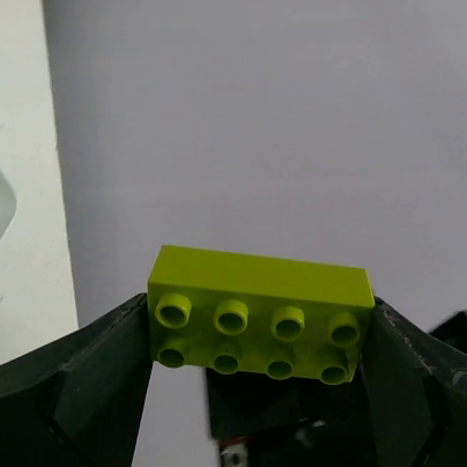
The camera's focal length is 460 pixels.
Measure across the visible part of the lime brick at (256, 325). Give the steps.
True size ≈ 3.6 cm
Opposite edges: (251, 372), (265, 256)
Size in the image = √((265 - 251)² + (372 - 256)²) = 117 px
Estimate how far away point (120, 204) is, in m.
0.554
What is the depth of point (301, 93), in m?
0.527
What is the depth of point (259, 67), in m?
0.525
